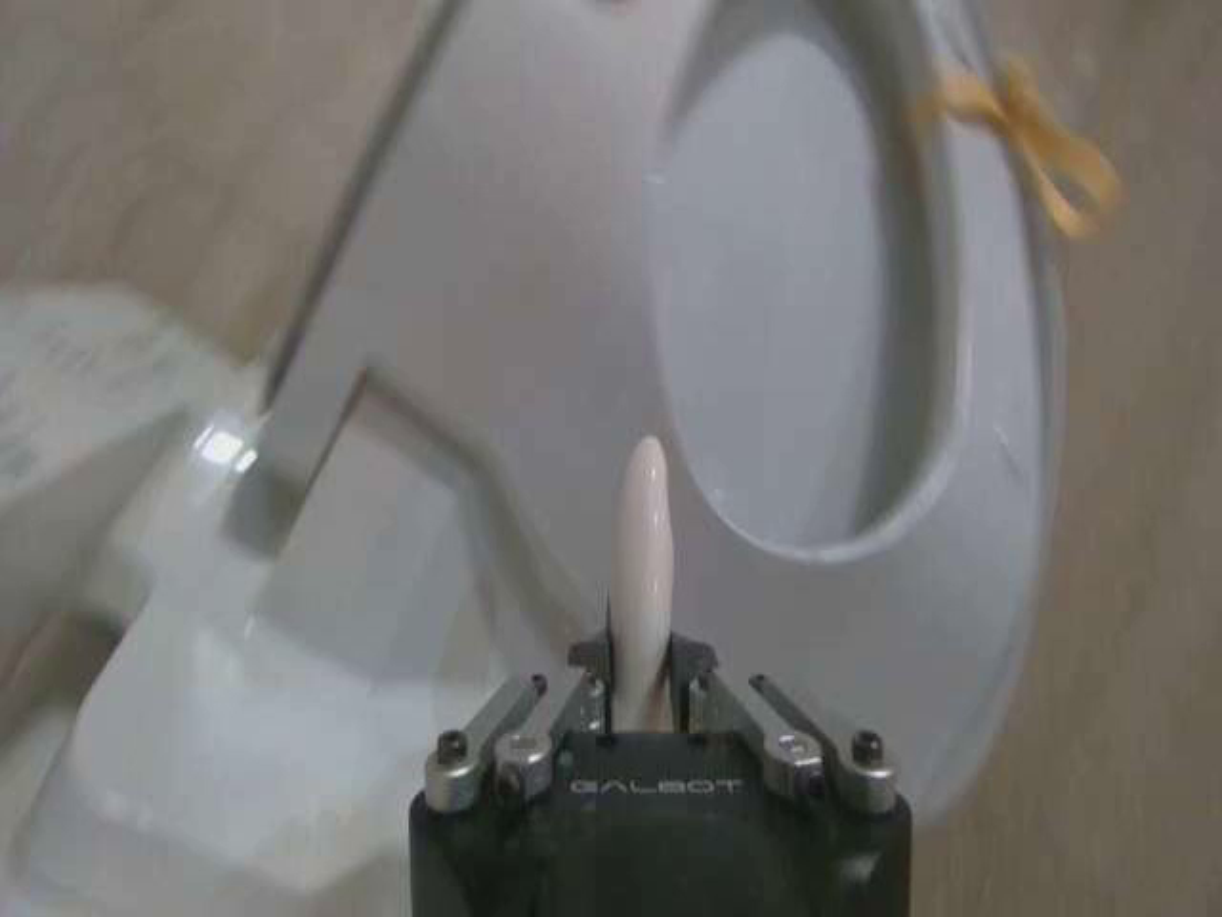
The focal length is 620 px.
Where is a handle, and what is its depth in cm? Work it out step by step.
Location: (646, 545)
Edges: (611, 583), (673, 583)
Size in pixels = 673 − 611 = 62 px
Physical size ≈ 1.9 cm
Depth = focal length × physical size / size in pixels = 620 × 1.9 / 62 = 19.0 cm
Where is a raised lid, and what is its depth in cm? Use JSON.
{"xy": [1003, 440], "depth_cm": 35.8}
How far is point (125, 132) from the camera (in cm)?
47.2
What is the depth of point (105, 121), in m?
0.47
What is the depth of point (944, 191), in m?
0.38
